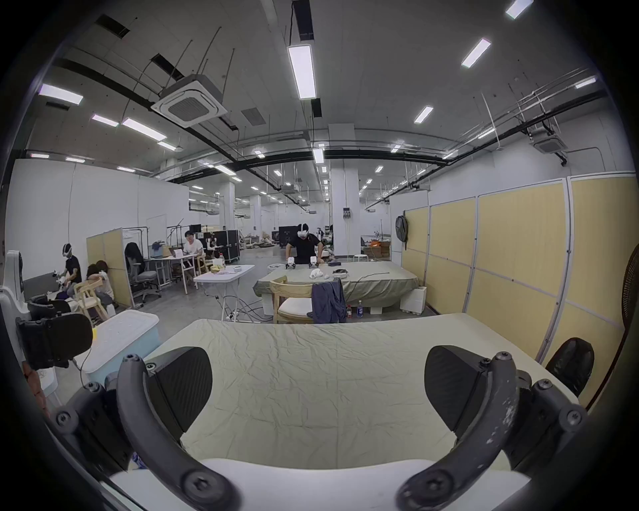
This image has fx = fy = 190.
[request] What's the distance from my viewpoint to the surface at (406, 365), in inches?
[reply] Approx. 27.6 inches.
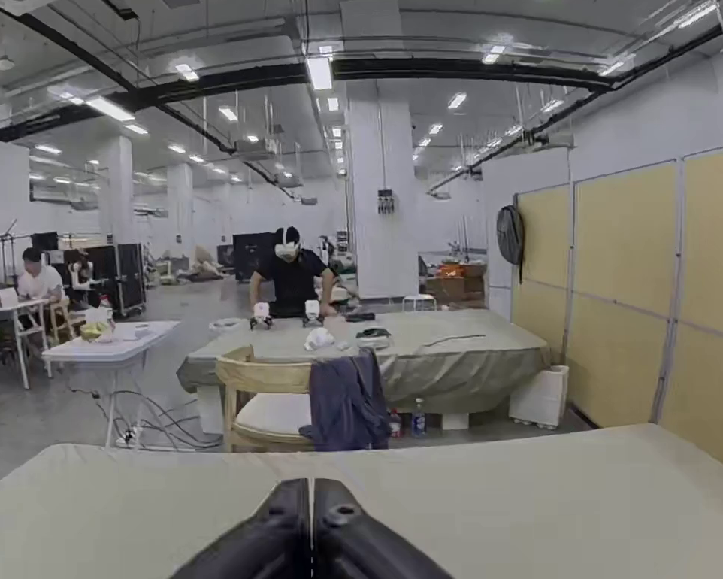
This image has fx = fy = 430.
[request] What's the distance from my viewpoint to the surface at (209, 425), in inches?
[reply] Approx. 90.1 inches.
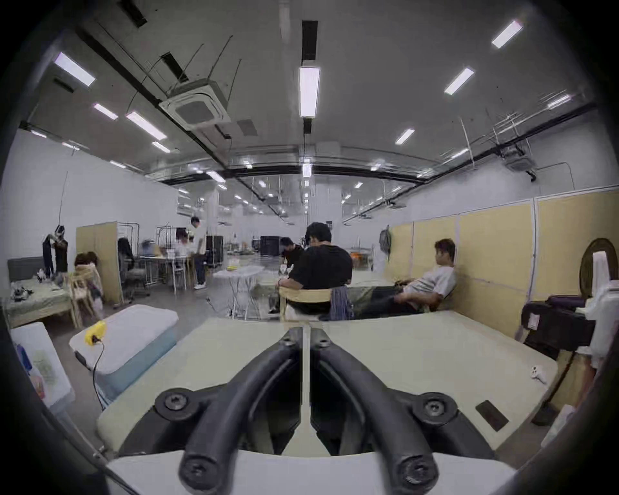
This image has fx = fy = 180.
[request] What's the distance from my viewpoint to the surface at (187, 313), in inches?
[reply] Approx. 89.1 inches.
